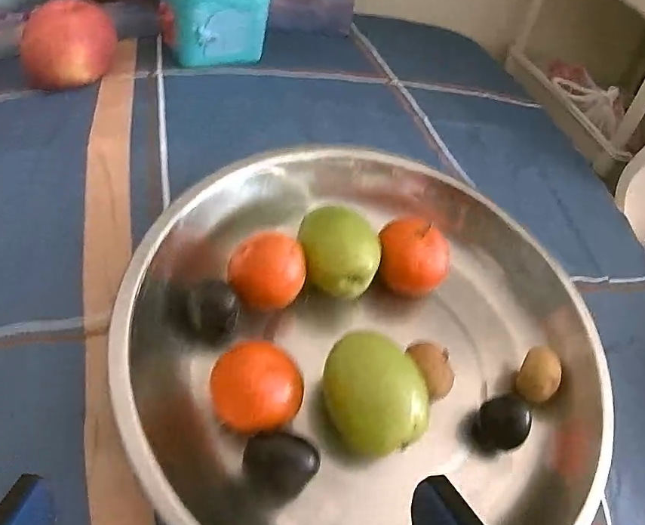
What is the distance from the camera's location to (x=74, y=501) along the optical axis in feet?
0.465

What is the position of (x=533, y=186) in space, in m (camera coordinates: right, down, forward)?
(0.170, -0.066, 0.343)

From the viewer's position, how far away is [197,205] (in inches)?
8.22

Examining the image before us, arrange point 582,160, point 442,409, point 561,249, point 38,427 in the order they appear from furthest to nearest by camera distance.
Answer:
point 582,160 > point 561,249 > point 442,409 > point 38,427

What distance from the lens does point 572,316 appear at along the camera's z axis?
226 millimetres

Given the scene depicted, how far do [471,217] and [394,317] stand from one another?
0.263ft

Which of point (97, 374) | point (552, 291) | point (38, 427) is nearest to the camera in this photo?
point (38, 427)

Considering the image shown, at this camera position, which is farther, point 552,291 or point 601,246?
point 601,246

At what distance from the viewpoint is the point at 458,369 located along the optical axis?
8.75 inches

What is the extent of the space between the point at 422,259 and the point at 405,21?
0.432 meters

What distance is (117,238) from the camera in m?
0.222

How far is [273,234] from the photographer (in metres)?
0.208

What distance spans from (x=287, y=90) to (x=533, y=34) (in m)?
0.409

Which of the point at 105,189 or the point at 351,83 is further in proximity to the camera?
the point at 351,83

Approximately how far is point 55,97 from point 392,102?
263mm

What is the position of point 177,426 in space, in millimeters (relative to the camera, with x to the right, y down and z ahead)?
(-54, 62, 162)

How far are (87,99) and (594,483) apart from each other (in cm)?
38.3

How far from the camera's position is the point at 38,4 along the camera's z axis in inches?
12.55

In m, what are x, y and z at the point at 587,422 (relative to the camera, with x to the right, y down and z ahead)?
(0.134, 0.069, 0.192)

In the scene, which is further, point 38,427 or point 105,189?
point 105,189

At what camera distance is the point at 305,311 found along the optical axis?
0.222 metres

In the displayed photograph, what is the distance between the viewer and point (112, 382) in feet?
0.482

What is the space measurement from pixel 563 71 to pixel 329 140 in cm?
41.3
